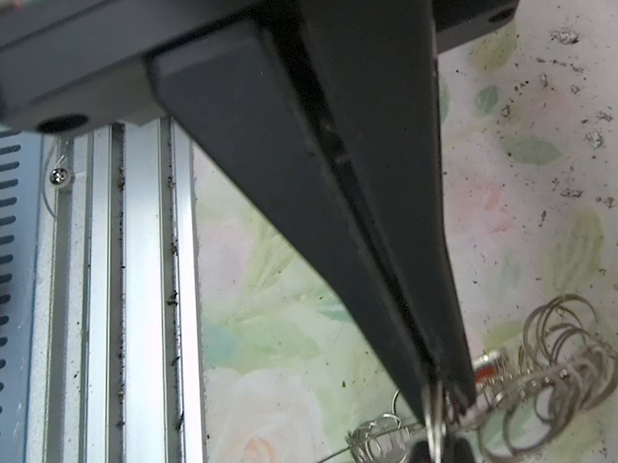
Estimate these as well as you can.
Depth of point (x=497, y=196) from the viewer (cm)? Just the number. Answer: 28.1
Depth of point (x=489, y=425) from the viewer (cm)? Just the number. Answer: 25.5
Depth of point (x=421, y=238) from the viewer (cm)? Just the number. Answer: 9.1
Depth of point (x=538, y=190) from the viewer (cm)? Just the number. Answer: 27.6
